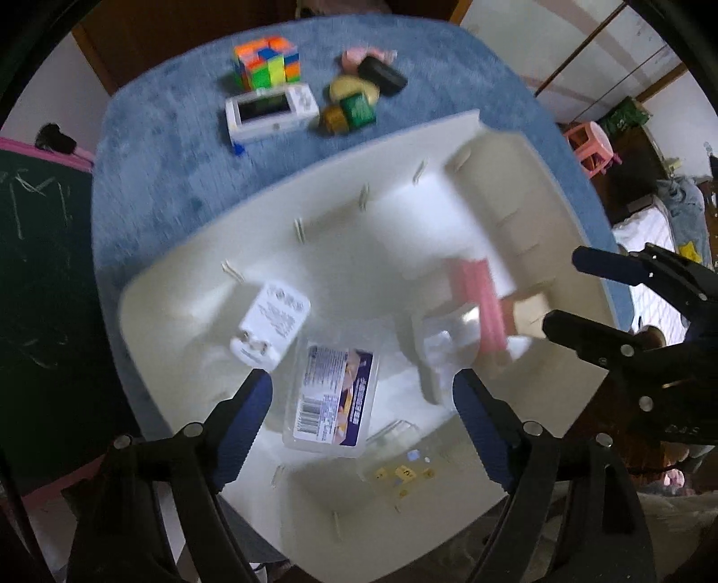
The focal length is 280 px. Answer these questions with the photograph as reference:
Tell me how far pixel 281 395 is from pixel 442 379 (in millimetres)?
149

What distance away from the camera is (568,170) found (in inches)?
12.60

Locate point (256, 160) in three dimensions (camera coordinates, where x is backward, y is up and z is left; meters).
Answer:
(-0.243, 0.142, 0.106)

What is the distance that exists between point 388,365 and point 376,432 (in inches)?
2.56

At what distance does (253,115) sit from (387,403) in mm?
319

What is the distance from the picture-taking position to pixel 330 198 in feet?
0.676

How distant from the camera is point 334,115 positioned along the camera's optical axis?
239 millimetres

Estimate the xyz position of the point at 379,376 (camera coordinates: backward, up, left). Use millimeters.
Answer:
(-239, -68, -17)

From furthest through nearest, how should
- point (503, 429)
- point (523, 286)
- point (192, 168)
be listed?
point (523, 286) → point (192, 168) → point (503, 429)

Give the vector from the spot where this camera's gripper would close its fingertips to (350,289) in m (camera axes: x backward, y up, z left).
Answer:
(-0.112, 0.043, 0.008)

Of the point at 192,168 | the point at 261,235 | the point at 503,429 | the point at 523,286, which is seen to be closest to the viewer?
the point at 503,429

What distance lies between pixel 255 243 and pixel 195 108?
0.236 metres

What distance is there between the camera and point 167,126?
0.750 ft

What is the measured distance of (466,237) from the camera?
0.267 m

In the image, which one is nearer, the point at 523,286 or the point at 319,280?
the point at 319,280

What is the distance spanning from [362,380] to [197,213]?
218mm

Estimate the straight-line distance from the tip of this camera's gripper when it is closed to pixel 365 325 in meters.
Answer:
0.112

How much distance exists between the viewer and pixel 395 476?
21.8cm

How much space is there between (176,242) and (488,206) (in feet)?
1.081

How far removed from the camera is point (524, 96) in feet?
1.082

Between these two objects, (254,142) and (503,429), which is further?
(254,142)

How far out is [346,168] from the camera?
17.3 cm

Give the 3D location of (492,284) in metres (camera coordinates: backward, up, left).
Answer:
(-0.245, 0.014, -0.127)

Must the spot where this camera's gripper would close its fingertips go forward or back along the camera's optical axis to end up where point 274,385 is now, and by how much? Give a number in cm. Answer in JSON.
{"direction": "forward", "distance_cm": 9.2}

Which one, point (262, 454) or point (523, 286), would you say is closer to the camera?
point (262, 454)

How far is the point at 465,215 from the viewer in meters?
0.270

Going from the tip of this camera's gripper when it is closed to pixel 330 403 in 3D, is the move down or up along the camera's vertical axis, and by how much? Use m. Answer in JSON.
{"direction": "down", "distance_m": 0.044}
